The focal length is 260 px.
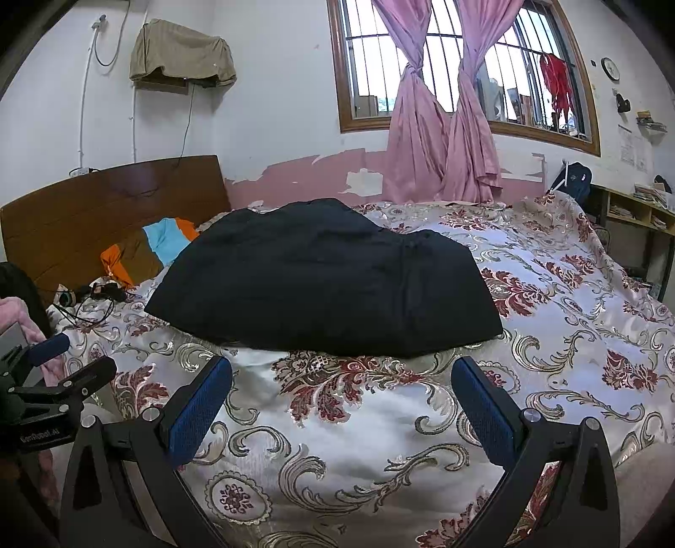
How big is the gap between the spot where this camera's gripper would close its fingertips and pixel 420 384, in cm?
16.8

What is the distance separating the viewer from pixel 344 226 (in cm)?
40.8

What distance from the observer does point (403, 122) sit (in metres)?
1.183

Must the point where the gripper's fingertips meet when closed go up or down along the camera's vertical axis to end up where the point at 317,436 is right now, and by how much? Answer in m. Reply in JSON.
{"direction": "down", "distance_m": 0.117}

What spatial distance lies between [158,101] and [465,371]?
1.774 metres

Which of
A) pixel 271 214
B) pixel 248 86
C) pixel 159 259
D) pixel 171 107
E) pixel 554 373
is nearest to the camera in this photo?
pixel 554 373

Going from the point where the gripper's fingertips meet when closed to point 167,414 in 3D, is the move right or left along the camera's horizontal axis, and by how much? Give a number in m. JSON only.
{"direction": "left", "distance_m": 0.053}

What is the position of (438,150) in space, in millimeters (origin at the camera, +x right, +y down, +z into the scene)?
(533, -716, 1180)

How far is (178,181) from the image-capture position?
116.8 cm

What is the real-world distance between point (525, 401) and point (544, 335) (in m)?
0.130

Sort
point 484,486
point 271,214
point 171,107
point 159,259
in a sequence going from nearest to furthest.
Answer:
point 484,486 → point 271,214 → point 159,259 → point 171,107

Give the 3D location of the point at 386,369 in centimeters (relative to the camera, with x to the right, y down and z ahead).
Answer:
(5.8, 10.2, 30.0)

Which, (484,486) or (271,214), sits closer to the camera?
(484,486)

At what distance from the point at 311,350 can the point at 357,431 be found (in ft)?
0.437

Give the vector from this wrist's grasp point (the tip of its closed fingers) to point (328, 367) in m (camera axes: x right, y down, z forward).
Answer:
(-0.013, 0.062, 0.174)

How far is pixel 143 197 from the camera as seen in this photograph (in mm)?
951

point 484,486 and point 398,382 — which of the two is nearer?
point 484,486

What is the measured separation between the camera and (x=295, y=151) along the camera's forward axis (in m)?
1.437

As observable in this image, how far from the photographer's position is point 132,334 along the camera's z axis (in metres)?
0.405

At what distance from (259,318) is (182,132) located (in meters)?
1.559

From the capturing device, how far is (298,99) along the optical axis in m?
1.284

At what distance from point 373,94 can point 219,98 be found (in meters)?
1.073

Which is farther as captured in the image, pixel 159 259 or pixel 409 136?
pixel 409 136

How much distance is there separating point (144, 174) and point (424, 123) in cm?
146.6

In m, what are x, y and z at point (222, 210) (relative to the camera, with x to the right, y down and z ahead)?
(-0.759, -0.492, 1.553)

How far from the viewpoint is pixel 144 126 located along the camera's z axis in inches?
36.09

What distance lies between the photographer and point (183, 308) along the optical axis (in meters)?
0.345
